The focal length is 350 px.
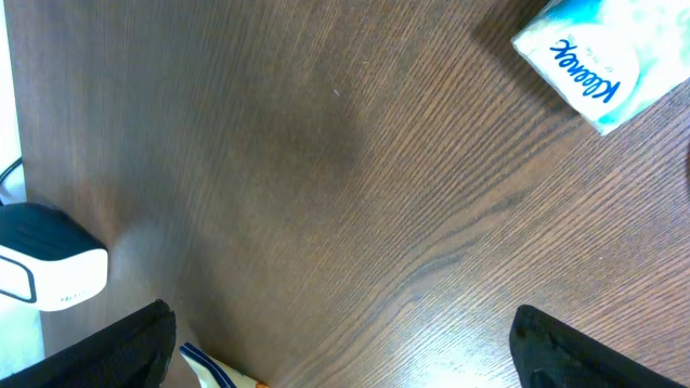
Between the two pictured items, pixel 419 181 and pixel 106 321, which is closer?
pixel 419 181

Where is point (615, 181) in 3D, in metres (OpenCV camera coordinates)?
(0.125, -0.006, 0.162)

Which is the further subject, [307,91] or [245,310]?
[245,310]

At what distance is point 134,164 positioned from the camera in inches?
12.21

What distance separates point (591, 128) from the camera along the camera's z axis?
0.157m

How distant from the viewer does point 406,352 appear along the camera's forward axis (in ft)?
0.854

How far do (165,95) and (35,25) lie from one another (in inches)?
5.94

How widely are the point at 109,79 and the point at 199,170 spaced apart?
10.6cm

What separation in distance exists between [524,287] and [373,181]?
106 mm

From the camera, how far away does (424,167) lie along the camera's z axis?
198mm

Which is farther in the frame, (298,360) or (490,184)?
(298,360)

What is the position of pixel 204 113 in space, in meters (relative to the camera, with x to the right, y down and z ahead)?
(-0.101, -0.058, 0.251)

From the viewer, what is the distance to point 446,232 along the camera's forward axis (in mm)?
208

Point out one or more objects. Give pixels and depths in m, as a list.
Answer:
- tissue pack (599, 53): 0.123 m
- scanner (42, 264): 0.347 m

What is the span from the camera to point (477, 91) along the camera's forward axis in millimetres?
171

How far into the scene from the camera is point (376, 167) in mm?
211

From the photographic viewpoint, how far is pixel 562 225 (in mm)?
179

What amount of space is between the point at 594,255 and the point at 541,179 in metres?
0.048
